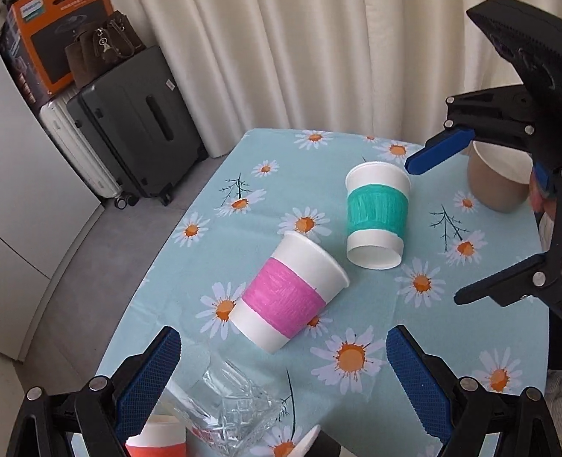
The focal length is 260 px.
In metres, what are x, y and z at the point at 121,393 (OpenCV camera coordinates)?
(-0.050, 0.049, 0.058)

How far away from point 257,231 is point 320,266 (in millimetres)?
137

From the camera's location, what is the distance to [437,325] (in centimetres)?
20.6

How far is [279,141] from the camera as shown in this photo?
1.436ft

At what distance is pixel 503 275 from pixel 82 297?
1311mm

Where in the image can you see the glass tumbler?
(224, 402)

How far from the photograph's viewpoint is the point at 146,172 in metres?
0.962

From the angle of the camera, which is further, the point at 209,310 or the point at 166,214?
the point at 166,214

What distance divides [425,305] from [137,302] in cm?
33.6

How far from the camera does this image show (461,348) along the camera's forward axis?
18.5 centimetres

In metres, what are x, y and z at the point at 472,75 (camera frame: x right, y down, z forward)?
(0.524, -0.448, 0.501)

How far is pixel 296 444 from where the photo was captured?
0.555 ft

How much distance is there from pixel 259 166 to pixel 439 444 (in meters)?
0.420

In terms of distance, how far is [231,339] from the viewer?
244 mm

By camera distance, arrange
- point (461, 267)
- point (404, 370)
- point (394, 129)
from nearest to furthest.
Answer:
point (404, 370) → point (461, 267) → point (394, 129)

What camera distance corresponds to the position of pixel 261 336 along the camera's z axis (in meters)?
0.194

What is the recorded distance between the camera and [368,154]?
37.2 cm

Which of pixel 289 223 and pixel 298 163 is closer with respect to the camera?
pixel 289 223
